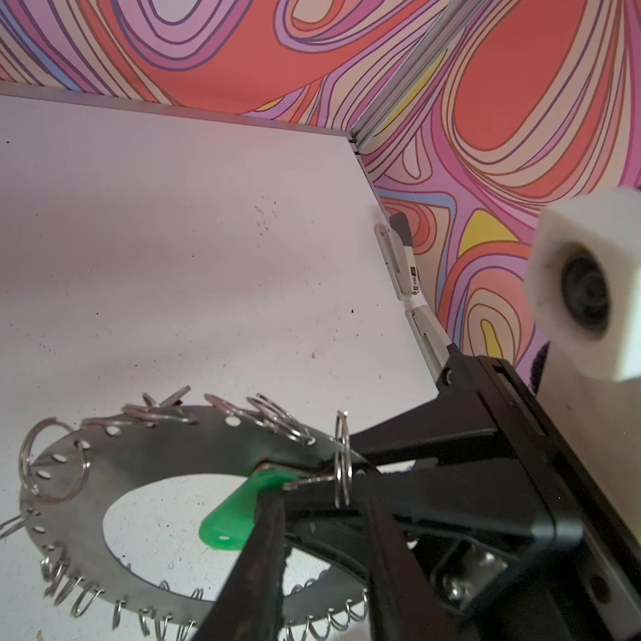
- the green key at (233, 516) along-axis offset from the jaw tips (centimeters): 1.6
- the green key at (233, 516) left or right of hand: left
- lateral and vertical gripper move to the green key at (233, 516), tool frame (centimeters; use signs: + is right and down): (-3.0, 2.2)
